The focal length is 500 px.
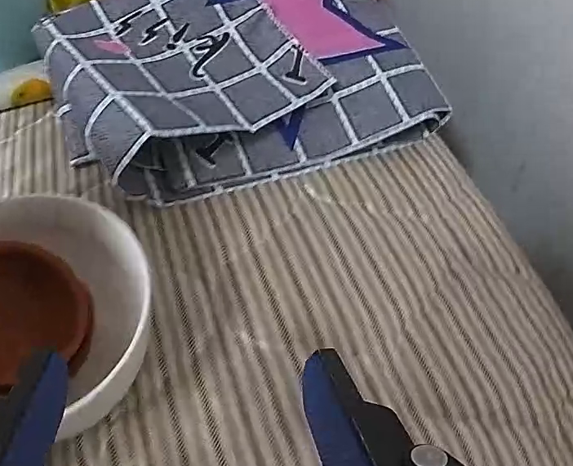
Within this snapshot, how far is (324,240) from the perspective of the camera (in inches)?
11.78

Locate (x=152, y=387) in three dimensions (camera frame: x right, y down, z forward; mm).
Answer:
(-63, 76, 230)

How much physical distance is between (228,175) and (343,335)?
12.6 centimetres

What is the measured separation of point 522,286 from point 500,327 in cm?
3.7

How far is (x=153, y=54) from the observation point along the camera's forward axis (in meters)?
0.333

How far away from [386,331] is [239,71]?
0.203 metres

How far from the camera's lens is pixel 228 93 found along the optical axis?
1.095 ft

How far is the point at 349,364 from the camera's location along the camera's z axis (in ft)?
0.818

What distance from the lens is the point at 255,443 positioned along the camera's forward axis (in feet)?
0.715

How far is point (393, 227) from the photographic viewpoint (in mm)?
313

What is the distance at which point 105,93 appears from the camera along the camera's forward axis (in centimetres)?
27.6

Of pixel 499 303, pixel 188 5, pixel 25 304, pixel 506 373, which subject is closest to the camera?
pixel 25 304

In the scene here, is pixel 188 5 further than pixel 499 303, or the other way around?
pixel 188 5

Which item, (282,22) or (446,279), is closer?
(446,279)

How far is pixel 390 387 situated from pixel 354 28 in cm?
26.5

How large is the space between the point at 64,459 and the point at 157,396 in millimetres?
55

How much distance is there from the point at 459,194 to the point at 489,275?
6.8cm

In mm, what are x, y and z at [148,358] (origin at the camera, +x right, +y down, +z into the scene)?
(-68, 63, 239)

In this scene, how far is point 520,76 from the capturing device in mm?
412

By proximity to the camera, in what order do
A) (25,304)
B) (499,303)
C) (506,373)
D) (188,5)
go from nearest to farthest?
(25,304), (506,373), (499,303), (188,5)

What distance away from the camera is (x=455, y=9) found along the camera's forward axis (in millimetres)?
466

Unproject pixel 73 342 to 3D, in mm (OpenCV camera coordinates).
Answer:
(-92, 48, 202)

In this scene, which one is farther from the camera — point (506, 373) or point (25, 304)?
point (506, 373)
